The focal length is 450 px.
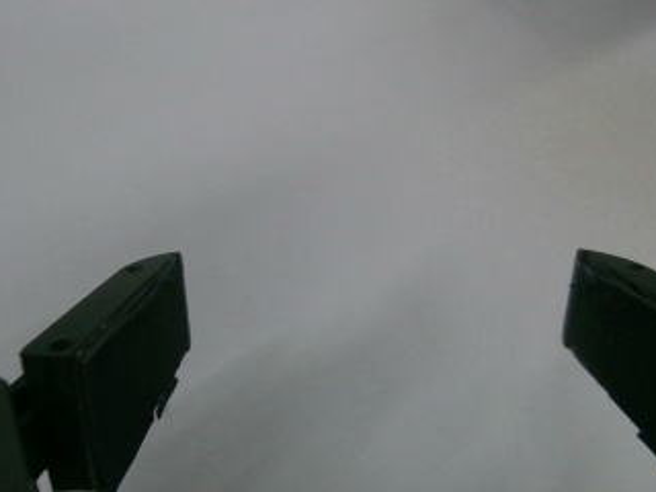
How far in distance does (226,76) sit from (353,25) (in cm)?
8.8

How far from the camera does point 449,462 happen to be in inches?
4.71

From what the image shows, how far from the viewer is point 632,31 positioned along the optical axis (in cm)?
28.4

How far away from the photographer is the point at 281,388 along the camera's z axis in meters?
0.127

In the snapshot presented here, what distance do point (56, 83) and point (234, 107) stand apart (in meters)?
0.081

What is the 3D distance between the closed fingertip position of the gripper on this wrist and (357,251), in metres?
0.046

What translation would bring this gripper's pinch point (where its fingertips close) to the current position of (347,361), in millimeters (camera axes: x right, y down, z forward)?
(-4, 27, 21)

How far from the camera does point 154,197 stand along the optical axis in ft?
0.541

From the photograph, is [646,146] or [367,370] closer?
[367,370]

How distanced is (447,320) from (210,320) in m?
0.076

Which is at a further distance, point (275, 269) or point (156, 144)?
point (156, 144)

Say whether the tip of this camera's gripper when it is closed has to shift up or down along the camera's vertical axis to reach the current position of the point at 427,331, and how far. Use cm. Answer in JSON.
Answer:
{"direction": "down", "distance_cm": 2.0}

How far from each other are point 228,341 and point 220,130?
0.319ft

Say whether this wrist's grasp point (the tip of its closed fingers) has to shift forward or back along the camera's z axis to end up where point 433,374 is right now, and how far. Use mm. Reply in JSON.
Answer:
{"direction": "forward", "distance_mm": 21}

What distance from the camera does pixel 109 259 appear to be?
5.80 inches

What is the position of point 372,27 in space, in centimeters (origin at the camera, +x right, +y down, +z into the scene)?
(2.5, -12.5, 25.4)

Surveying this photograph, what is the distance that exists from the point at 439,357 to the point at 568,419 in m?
0.041

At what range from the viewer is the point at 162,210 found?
16.2cm

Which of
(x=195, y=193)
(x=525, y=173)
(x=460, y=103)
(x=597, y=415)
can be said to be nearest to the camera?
(x=597, y=415)

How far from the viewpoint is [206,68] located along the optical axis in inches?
8.49

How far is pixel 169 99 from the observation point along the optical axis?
19.9 cm

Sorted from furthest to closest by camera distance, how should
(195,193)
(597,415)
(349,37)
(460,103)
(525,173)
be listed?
(349,37) → (460,103) → (525,173) → (195,193) → (597,415)

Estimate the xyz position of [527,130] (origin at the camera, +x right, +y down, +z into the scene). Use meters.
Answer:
(0.095, -0.055, 0.211)

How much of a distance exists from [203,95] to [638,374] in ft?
0.630

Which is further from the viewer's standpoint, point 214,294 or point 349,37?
point 349,37

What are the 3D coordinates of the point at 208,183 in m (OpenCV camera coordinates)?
(-0.046, -0.024, 0.172)

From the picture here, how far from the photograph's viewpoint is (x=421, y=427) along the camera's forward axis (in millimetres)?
125
